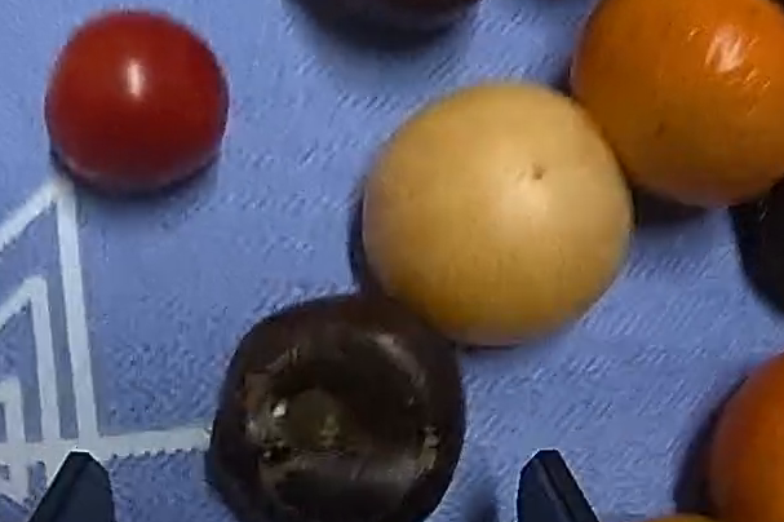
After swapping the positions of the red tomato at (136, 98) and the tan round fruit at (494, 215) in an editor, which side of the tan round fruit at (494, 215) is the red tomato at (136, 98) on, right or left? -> right
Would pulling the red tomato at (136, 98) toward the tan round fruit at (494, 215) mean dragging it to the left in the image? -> no
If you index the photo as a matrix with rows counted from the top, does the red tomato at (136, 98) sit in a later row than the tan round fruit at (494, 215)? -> no
